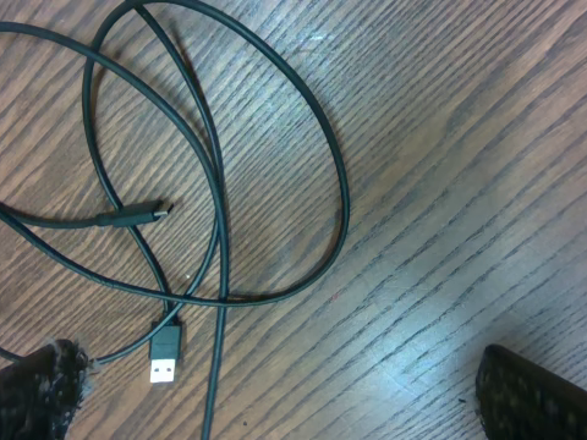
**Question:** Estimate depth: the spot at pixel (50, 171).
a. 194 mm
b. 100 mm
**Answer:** a.

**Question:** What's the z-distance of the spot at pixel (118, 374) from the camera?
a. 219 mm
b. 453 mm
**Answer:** a.

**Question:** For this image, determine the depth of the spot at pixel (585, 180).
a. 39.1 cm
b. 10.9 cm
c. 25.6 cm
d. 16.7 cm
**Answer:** d.

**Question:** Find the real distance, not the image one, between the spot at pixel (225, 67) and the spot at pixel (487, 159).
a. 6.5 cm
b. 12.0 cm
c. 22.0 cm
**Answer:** b.

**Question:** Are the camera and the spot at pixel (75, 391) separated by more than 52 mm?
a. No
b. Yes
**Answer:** b.

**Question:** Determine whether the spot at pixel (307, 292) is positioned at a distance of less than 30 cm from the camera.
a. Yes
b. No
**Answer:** a.

